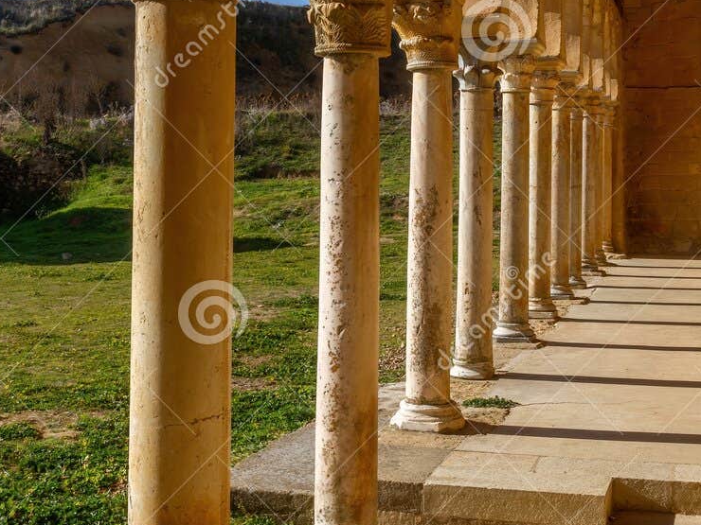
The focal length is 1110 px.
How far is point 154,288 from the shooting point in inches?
118

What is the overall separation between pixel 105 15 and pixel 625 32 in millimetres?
30188

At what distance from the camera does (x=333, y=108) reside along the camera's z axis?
4.47 metres

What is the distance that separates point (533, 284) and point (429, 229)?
4913mm

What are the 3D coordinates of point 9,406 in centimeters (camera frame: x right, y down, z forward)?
(-240, 101, 790)

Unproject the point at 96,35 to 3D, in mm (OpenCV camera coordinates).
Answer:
(-10095, -9028, 43501)

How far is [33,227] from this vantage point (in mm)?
22246

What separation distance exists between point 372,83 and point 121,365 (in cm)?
563

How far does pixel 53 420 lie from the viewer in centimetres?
756

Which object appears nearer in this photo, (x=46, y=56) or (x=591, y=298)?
(x=591, y=298)

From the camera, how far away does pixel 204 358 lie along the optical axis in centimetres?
302

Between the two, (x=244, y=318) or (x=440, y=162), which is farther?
(x=244, y=318)

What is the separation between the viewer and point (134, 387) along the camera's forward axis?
3.08m

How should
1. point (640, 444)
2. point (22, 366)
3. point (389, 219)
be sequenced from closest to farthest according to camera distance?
point (640, 444)
point (22, 366)
point (389, 219)

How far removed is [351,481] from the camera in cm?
441

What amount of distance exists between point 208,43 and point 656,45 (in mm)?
17403

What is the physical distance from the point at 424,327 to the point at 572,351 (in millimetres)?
3250

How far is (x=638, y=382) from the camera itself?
7671 mm

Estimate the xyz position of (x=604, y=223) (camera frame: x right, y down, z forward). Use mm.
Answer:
(3912, -602, 16994)

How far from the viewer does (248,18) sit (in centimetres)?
4702

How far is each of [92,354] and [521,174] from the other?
4.14 metres

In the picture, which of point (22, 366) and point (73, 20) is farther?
point (73, 20)

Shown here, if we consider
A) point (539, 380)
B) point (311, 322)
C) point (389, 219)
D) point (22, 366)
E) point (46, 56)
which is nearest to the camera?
point (539, 380)
